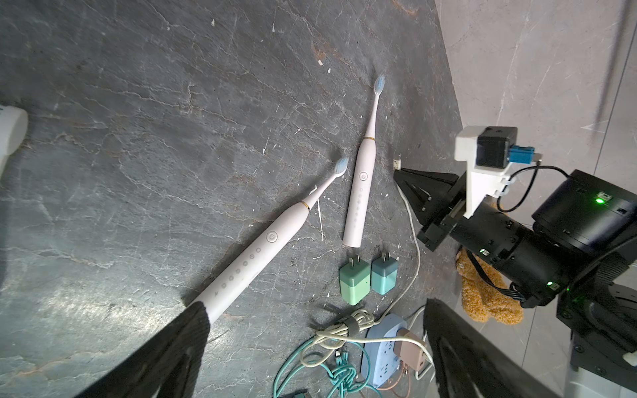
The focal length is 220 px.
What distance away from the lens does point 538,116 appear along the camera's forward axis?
45.7 cm

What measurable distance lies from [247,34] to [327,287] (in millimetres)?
283

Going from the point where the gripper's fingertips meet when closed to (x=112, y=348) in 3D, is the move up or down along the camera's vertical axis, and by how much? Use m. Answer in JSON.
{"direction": "down", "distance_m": 0.058}

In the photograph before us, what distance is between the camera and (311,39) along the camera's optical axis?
231mm

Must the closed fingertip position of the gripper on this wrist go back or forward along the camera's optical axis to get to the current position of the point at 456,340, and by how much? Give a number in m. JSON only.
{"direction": "back", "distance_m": 0.022}

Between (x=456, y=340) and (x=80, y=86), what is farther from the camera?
(x=80, y=86)

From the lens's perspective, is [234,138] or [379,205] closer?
[234,138]

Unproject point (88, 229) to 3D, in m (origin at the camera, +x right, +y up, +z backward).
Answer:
(-0.149, -0.024, -0.144)

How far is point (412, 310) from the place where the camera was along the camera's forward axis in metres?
0.50

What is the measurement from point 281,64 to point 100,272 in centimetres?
21.1

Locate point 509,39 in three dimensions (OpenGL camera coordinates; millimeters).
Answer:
(335, 245, -387)

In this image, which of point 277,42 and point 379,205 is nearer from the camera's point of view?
point 277,42

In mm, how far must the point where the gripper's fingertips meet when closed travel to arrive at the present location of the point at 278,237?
124

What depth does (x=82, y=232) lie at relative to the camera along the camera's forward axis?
143 mm

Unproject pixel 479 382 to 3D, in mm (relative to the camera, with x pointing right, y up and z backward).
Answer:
(44, -49, -60)

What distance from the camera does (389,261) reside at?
14.45 inches

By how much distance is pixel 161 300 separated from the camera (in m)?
0.18

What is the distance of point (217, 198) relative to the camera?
0.19 metres

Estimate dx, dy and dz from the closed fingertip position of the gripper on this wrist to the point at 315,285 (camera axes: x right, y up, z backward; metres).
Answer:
(-0.003, -0.064, -0.193)

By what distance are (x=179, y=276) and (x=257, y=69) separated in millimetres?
179

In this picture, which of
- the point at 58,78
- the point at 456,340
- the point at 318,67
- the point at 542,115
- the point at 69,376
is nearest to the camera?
the point at 456,340

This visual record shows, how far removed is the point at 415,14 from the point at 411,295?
0.49 metres

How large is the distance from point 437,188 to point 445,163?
0.26 metres

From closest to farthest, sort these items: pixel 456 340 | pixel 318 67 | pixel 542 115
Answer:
pixel 456 340, pixel 318 67, pixel 542 115

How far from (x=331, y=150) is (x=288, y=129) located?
6.5cm

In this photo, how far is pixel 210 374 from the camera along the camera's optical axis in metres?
0.21

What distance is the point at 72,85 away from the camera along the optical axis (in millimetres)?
131
